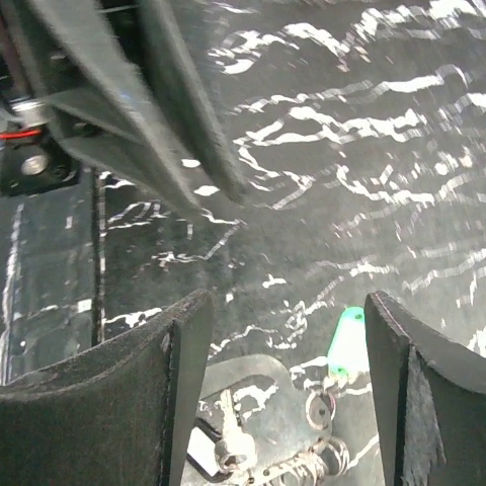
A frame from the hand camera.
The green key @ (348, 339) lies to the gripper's right.
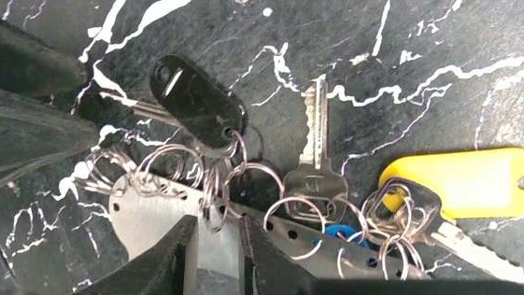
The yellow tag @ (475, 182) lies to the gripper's right.
